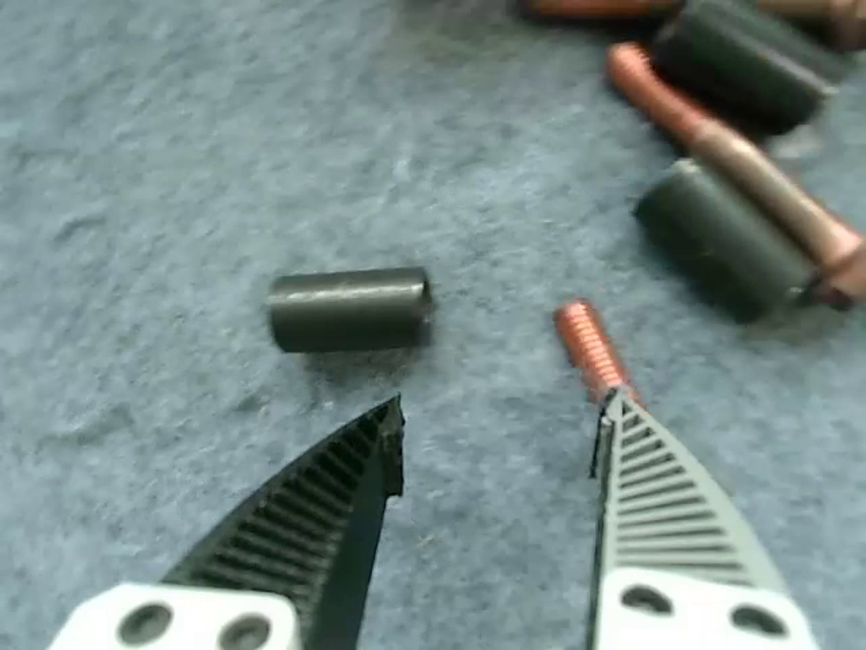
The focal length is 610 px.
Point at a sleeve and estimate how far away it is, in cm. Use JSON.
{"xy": [349, 309], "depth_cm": 13.1}
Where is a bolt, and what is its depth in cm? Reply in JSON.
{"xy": [591, 352], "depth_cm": 13.0}
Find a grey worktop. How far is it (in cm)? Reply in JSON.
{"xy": [164, 163], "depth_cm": 16.1}
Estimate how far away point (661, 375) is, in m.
0.133
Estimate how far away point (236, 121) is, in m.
0.159
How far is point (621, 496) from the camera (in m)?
0.096
